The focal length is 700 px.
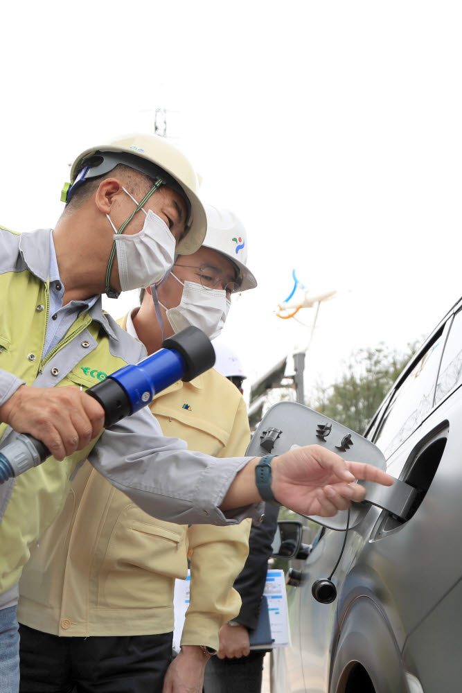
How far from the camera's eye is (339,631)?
1828 mm

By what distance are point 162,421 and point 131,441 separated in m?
0.59

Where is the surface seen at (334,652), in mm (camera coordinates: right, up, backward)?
(277, -822, -1879)

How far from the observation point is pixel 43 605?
2.14m

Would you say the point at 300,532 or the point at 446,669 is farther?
the point at 300,532

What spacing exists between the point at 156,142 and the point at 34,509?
1.15 m

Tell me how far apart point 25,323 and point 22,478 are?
39 centimetres

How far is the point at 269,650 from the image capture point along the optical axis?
127 inches

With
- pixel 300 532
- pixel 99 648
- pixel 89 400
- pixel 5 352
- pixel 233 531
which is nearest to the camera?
pixel 89 400

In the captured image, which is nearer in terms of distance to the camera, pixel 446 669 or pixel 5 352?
pixel 446 669

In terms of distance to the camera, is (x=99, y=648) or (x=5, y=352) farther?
(x=99, y=648)

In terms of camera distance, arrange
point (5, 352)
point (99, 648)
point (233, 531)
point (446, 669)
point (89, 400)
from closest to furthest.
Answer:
point (446, 669) → point (89, 400) → point (5, 352) → point (99, 648) → point (233, 531)

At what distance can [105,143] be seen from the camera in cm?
216

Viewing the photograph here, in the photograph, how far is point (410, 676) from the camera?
127cm

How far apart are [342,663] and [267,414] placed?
676 millimetres

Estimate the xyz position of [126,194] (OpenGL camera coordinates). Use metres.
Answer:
(-0.31, 0.45, -2.07)

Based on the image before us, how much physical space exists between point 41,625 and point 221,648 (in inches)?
48.9

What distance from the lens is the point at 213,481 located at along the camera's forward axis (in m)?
1.75

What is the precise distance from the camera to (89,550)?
217 cm

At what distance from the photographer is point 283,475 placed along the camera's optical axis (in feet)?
5.51

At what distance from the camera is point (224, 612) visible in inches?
95.0

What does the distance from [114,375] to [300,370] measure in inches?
273

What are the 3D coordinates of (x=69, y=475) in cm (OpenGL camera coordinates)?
(-44, -35, -189)
